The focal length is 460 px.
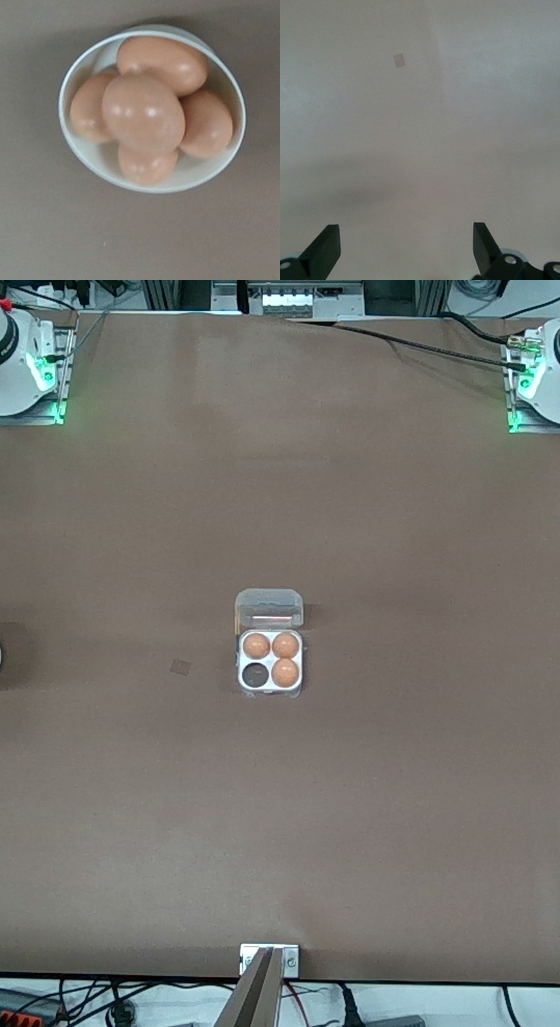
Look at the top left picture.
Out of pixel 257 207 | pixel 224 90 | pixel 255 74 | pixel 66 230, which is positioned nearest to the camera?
pixel 224 90

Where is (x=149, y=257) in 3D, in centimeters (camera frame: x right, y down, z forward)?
(0.9, 11.2, 44.0)

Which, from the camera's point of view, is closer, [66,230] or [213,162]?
[213,162]

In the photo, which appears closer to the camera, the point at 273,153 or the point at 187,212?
the point at 273,153

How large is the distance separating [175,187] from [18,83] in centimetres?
13.6

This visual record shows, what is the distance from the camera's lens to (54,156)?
387 mm

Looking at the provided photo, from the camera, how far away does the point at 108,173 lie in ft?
1.098

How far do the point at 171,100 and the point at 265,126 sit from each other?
4.02 inches

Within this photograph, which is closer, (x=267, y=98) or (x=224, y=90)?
(x=224, y=90)

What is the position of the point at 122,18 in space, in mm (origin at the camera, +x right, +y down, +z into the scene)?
(-10, -80, 317)

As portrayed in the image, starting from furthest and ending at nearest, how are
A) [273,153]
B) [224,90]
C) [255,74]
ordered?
[273,153] > [255,74] > [224,90]

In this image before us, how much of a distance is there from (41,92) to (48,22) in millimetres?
55

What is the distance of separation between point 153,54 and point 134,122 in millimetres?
42

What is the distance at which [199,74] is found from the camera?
287mm

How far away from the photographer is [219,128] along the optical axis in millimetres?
296

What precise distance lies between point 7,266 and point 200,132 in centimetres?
26.8

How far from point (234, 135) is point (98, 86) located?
0.094 m

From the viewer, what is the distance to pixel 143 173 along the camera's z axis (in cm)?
31.5

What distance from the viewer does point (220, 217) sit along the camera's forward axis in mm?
403

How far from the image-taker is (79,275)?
464 millimetres

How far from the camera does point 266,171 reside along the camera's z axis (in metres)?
0.370

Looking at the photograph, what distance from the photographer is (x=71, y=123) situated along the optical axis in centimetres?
32.0

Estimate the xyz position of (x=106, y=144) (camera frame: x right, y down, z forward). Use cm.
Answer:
(-2.2, 0.3, 33.4)
